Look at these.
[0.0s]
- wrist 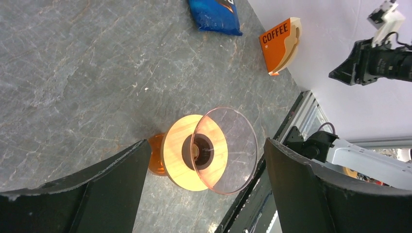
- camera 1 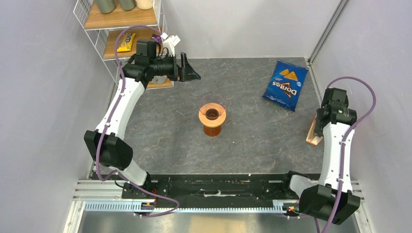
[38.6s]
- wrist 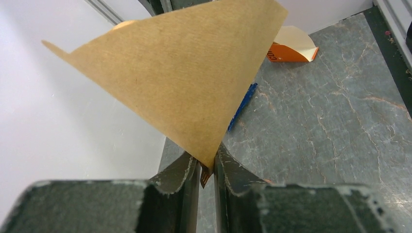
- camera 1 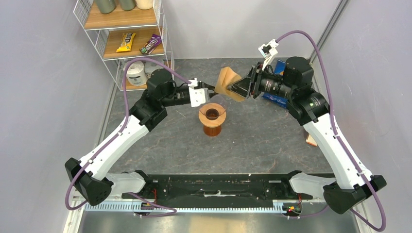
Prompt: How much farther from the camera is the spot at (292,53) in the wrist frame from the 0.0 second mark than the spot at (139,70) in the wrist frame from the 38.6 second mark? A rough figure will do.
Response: 551 mm

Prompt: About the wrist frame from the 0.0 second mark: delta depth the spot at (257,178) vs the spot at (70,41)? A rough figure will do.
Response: 225 mm

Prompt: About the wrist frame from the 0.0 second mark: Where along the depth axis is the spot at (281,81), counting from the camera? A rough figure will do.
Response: 746 mm

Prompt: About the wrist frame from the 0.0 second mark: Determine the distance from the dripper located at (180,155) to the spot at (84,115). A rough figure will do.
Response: 198 mm

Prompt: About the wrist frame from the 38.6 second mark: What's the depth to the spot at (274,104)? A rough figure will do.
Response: 598 mm

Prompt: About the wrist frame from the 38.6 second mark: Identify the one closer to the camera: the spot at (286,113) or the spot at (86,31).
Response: the spot at (286,113)

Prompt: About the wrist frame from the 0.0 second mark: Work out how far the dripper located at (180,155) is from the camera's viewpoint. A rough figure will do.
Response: 316 mm

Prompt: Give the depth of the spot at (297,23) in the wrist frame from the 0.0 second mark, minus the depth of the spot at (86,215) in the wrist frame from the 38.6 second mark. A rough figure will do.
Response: 594 mm

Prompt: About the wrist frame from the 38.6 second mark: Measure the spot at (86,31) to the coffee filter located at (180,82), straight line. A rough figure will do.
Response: 717 mm

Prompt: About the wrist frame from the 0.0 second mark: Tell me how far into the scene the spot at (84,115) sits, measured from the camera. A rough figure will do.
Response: 373 mm

